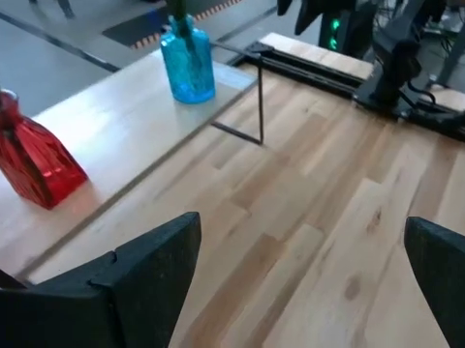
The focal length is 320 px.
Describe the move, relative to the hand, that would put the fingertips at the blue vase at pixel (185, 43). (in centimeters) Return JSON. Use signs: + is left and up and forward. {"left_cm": 13.1, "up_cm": 7.9, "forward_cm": 33.6}
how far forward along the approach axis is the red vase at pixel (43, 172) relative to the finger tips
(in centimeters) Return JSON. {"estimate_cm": 18.9}
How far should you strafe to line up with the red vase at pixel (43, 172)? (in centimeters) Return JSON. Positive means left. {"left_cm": 24.2}
